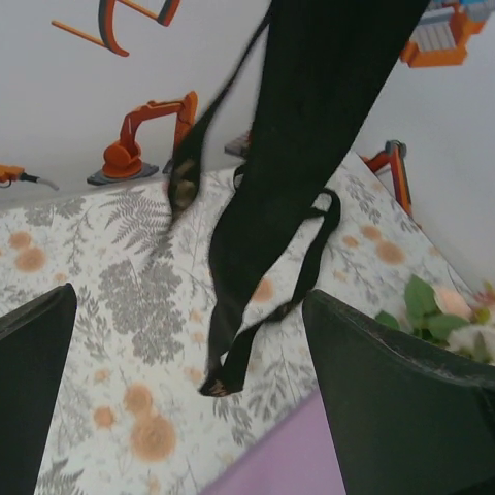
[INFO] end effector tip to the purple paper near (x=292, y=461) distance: 31.4 cm
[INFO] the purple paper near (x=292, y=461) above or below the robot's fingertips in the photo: below
